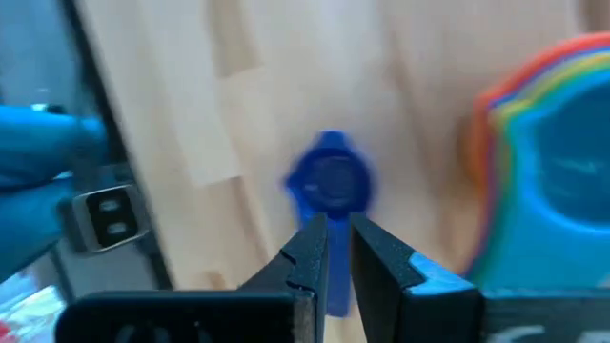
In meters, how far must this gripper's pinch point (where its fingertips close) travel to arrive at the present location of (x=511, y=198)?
0.07

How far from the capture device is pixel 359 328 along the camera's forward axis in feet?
0.74

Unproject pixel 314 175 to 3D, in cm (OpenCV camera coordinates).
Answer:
(0.2, 0.2, 20.0)

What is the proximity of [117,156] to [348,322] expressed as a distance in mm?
228

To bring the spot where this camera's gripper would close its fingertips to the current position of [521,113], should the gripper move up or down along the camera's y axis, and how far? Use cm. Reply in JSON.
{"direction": "up", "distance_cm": 4.2}

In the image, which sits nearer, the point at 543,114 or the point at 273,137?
the point at 543,114

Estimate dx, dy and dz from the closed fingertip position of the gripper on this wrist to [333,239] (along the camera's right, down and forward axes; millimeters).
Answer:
(4, 24, 88)

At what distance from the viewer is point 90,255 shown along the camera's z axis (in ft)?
0.70

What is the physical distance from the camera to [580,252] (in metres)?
0.12

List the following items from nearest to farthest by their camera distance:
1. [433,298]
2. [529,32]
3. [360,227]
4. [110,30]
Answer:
[433,298]
[360,227]
[529,32]
[110,30]

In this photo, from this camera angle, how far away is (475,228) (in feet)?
0.63

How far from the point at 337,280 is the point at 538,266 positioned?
116 millimetres

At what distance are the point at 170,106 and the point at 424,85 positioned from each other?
0.607ft

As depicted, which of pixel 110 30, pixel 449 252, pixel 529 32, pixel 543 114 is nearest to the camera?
pixel 543 114

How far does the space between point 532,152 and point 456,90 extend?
75 mm

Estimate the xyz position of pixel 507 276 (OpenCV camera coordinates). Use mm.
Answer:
(85, 45, 134)

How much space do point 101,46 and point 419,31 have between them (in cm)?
24.3

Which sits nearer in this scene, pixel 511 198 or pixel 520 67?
pixel 511 198

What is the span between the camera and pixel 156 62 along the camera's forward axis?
23.5cm

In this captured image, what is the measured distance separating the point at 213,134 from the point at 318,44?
0.10 metres

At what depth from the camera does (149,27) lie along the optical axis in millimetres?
233

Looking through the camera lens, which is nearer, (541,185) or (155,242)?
(541,185)

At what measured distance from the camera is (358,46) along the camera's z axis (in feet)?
0.64

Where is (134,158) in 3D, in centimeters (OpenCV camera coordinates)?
(-14.6, -1.2, 25.5)

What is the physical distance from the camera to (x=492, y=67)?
0.18 meters

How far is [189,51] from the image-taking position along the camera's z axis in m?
0.23

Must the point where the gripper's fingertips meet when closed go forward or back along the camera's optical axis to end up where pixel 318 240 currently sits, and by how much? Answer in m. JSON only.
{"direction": "back", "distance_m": 0.028}
